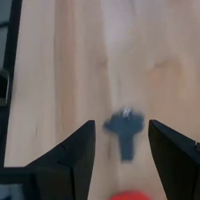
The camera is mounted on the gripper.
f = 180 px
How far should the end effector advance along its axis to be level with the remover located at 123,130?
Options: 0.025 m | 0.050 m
0.050 m
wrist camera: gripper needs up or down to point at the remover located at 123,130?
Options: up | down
down
